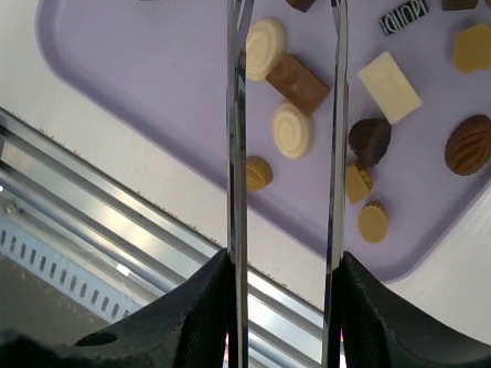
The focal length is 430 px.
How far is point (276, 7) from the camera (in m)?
0.257
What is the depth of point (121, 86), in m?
0.302
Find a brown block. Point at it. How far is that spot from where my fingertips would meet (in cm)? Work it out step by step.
Where the fingertips would meet: pixel (284, 260), depth: about 14.9 cm
Brown block: pixel (298, 82), depth: about 25.7 cm
Ahead = object depth - fingertip depth = 25.7 - 14.9 = 10.8 cm
Right of the fingertips: about 0.6 cm
Down from the fingertips: about -9.3 cm
Distance = sqrt(ahead^2 + right^2 + down^2) = sqrt(10.8^2 + 0.6^2 + (-9.3)^2) = 14.3 cm
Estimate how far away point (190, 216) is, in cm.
32.8
